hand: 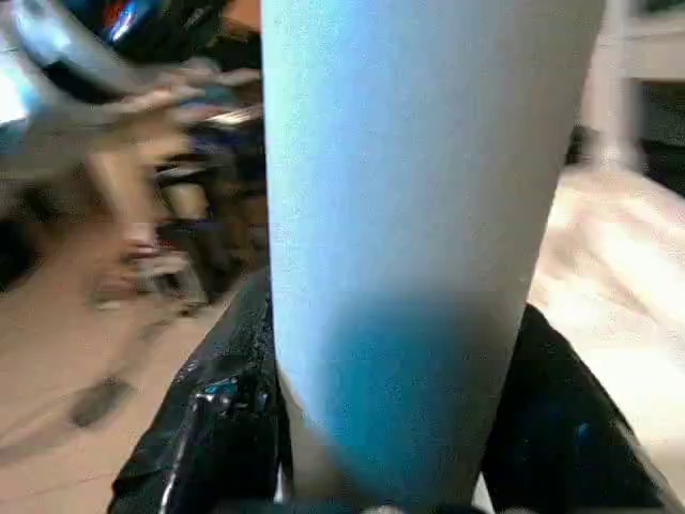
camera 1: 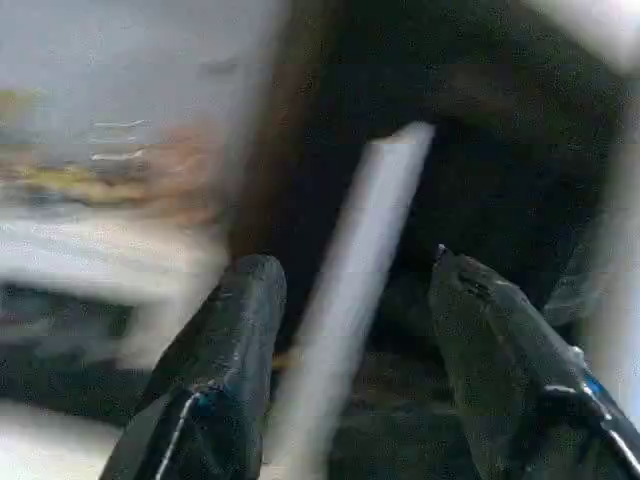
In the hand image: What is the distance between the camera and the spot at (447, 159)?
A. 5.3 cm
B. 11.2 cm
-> A
